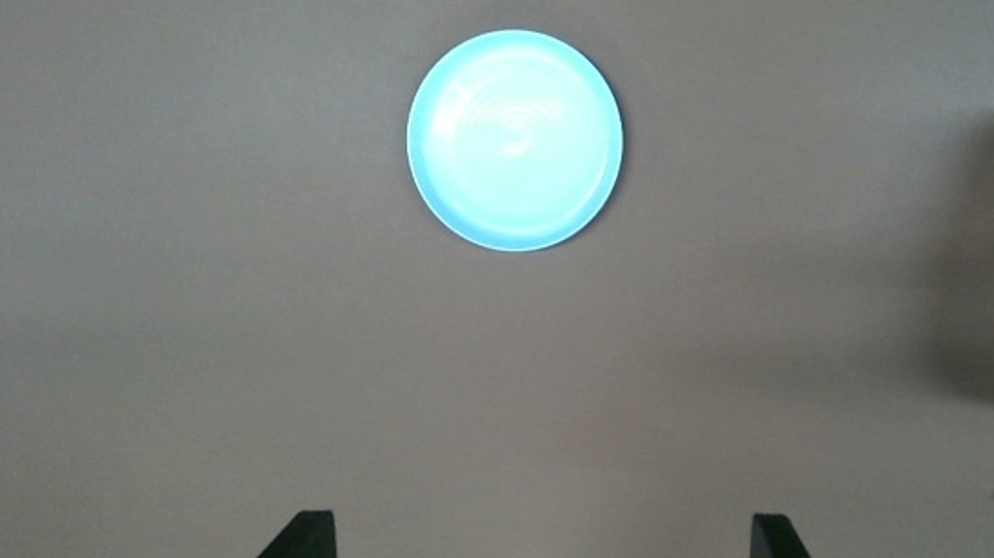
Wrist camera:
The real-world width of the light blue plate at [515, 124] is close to 0.184 m.
